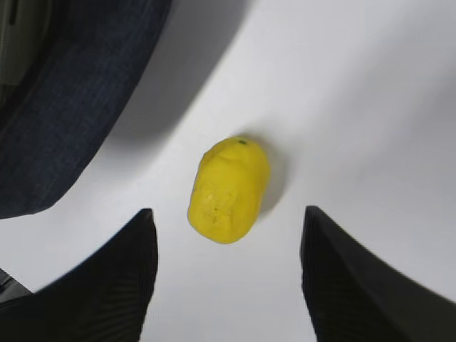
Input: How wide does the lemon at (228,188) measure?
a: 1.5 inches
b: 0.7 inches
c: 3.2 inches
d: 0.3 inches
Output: a
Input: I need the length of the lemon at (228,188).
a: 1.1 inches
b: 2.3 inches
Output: b
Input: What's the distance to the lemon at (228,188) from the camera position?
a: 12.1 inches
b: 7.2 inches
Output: b
